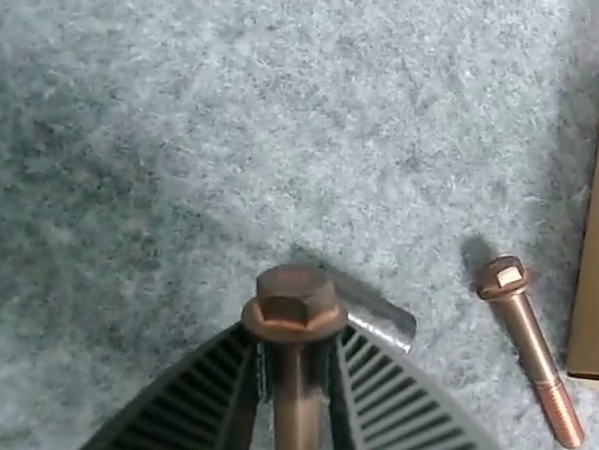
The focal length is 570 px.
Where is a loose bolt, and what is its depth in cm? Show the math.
Location: (531, 350)
Edges: (491, 261), (584, 434)
Span in pixels = √((584 − 491)² + (434 − 261)²) = 196 px
True span ≈ 7.5 cm
Depth = focal length × true span ÷ span in pixels = 570 × 7.5 ÷ 196 = 21.8 cm
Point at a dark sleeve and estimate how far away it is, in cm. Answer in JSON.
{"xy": [379, 318], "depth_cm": 17.5}
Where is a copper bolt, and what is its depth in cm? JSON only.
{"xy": [289, 316], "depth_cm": 10.7}
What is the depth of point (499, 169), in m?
0.228
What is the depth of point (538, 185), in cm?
23.6
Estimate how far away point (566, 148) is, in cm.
24.8
